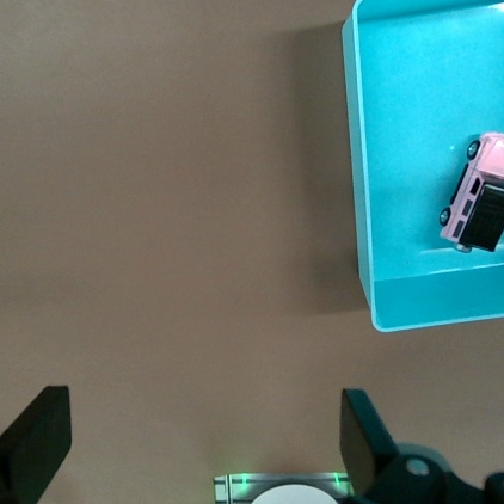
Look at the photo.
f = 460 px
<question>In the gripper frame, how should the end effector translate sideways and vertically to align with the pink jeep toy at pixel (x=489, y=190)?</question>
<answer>Shift 272 millimetres right and 65 millimetres up.</answer>
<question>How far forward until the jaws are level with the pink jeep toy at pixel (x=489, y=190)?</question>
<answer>Estimated 320 millimetres.</answer>
